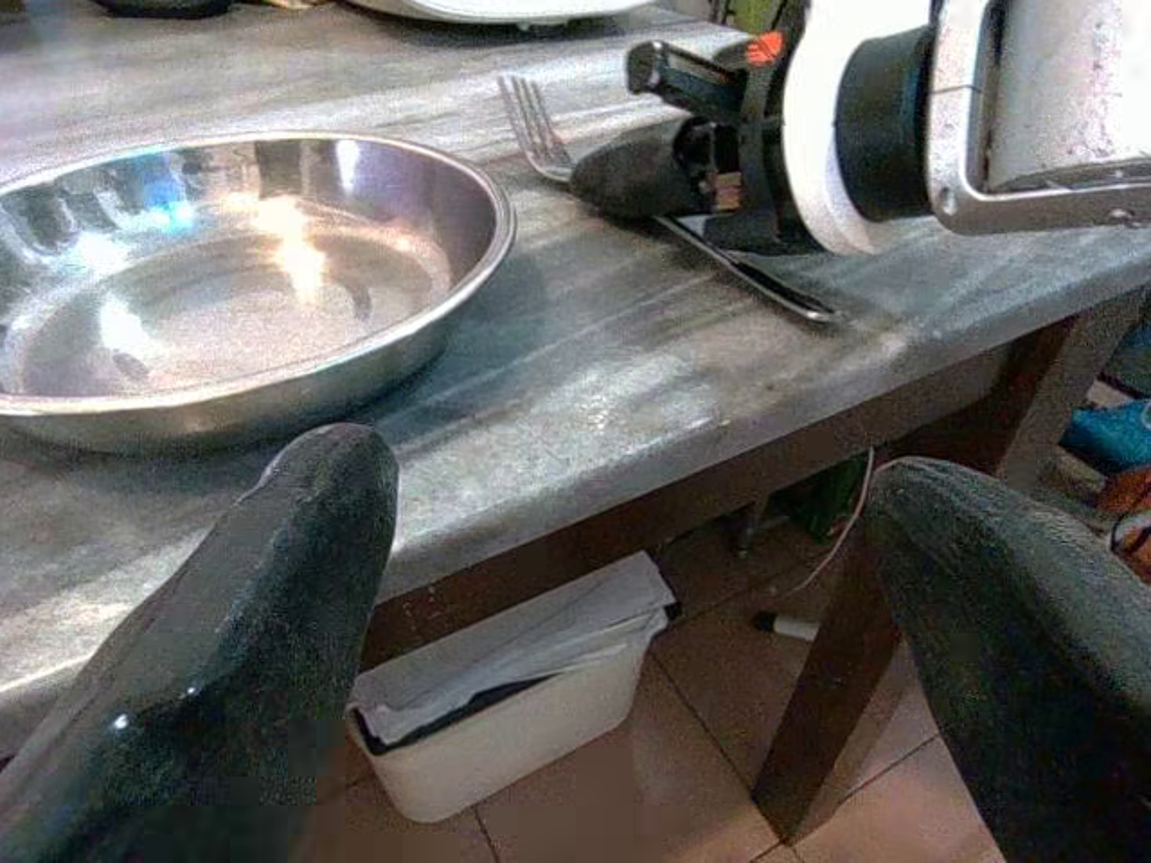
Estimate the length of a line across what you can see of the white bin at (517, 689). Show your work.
Real span ≈ 30.2 cm
Endpoints: (370, 763), (666, 615)
Apparent span = √((666 − 370)² + (763 − 615)²) = 331 px
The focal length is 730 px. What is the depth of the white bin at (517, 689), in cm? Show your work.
Distance = focal length × real span ÷ apparent span = 730 × 30.2 ÷ 331 = 66.6 cm
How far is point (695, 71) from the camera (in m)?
0.194
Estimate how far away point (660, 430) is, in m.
0.187
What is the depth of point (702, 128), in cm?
22.0
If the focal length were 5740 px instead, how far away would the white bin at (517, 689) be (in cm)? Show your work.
Distance = focal length × real span ÷ apparent span = 5740 × 30.2 ÷ 331 = 523.7 cm
